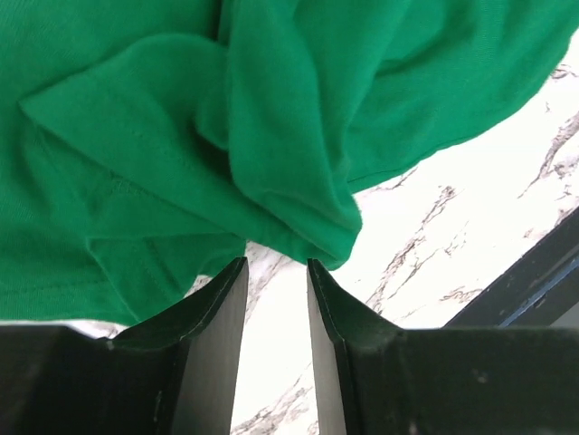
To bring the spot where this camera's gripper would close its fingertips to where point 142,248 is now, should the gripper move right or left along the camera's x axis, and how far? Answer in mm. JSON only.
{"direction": "left", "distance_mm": 46}

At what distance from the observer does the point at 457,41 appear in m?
0.145

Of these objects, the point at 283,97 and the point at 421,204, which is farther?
the point at 421,204

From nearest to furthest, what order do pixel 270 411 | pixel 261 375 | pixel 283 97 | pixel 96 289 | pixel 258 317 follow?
pixel 283 97 < pixel 96 289 < pixel 258 317 < pixel 261 375 < pixel 270 411

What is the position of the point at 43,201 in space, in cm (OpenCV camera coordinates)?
(-7.8, -0.6, 11.0)

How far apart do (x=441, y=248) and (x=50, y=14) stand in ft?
0.764

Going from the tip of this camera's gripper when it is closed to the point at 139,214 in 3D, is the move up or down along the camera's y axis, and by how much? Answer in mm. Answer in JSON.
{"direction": "up", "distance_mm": 21}

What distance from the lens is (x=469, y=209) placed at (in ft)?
0.755

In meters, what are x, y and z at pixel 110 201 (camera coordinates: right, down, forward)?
(-0.058, -0.006, 0.113)

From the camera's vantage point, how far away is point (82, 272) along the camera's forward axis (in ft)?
0.409

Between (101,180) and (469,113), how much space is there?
164mm

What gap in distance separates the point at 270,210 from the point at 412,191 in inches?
4.52

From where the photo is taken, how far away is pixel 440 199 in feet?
0.710

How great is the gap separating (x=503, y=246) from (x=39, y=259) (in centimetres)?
28.3

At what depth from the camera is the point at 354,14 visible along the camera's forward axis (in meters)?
0.098

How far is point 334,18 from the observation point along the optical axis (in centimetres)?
9.9

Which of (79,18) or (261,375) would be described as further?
(261,375)

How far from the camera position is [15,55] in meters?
0.096

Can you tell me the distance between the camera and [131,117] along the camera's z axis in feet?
0.337

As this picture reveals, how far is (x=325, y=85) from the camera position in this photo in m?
0.099

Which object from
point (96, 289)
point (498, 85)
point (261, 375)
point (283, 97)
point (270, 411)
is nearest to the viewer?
point (283, 97)

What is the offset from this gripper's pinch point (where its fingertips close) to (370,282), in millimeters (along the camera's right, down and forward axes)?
(58, 21, 82)

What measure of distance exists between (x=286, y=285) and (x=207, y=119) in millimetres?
121

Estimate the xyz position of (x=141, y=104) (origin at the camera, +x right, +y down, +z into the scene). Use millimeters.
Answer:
(-44, -34, 103)

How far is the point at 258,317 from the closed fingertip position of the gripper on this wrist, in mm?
75

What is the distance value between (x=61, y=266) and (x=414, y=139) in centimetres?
15.6

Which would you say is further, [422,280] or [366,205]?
[422,280]
